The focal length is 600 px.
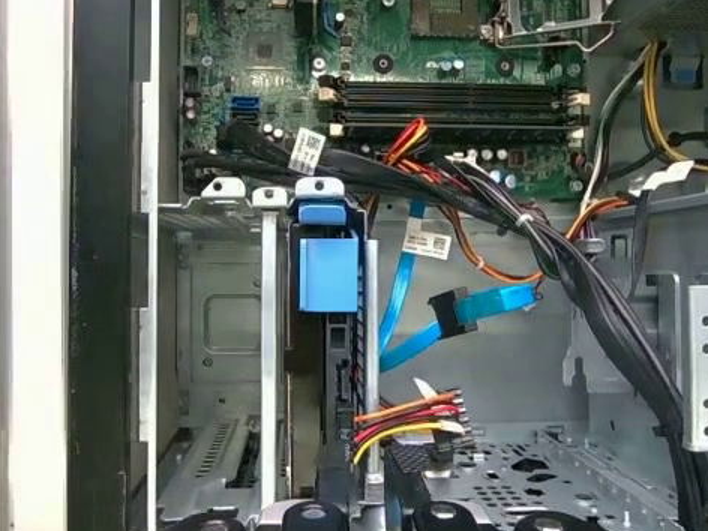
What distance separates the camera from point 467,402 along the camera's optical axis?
37.9 centimetres

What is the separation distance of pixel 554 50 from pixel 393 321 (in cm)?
19.3

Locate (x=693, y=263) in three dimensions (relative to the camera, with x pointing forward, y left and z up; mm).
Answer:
(272, -152, 1)

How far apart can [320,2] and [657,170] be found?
0.236 m

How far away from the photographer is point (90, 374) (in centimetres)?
18.9

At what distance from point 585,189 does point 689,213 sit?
0.097m

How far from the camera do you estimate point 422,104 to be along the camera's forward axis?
350 millimetres

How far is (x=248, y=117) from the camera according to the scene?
34.2 centimetres

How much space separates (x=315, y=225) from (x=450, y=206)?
0.108 meters

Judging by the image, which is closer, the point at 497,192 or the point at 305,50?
the point at 497,192

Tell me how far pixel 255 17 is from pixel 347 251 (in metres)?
0.204

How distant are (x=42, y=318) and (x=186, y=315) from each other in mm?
89

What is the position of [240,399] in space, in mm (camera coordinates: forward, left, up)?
(362, 69, -81)

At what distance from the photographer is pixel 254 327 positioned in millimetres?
363

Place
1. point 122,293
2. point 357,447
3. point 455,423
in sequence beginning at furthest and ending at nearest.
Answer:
point 455,423 > point 357,447 > point 122,293

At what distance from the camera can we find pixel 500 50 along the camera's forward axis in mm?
363

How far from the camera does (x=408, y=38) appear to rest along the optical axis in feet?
1.175

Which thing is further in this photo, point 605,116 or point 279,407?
point 605,116

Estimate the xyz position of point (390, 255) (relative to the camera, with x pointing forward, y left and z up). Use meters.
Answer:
(0.370, -0.022, 0.006)

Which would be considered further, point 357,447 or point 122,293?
point 357,447

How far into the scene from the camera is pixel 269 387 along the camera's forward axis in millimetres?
214

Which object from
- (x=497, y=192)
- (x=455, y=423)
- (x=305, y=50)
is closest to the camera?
(x=455, y=423)

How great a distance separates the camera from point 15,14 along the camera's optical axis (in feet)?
1.157
